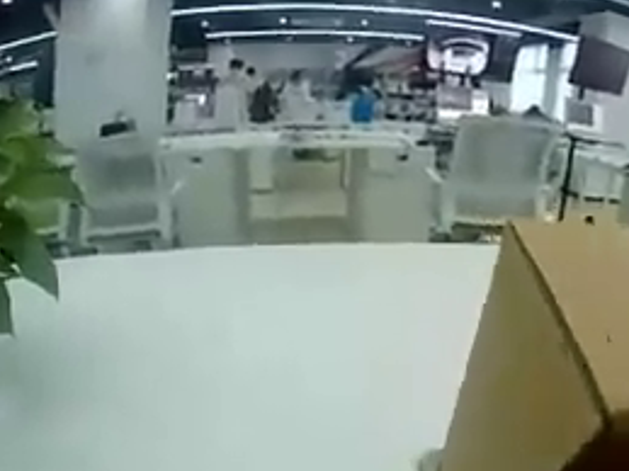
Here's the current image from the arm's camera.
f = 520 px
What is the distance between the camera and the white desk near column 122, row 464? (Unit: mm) 358 mm or so.
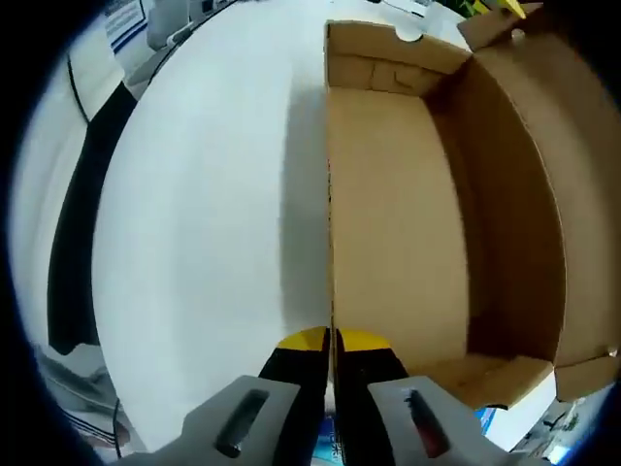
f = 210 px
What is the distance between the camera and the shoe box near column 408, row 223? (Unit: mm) 154 mm or so.
